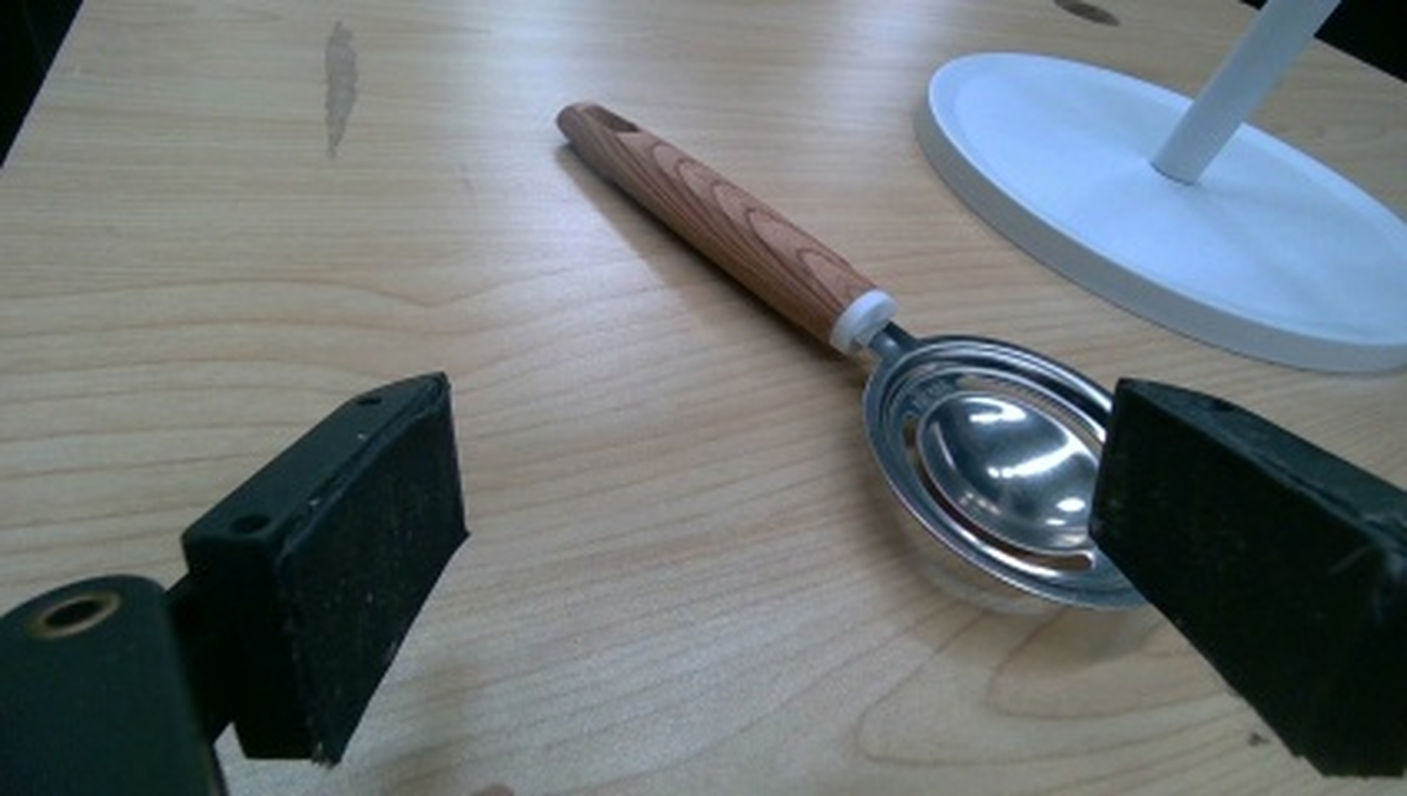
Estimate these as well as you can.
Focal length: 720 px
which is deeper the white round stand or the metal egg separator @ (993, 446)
white round stand
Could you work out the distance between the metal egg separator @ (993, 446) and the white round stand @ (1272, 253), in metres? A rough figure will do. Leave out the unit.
0.19
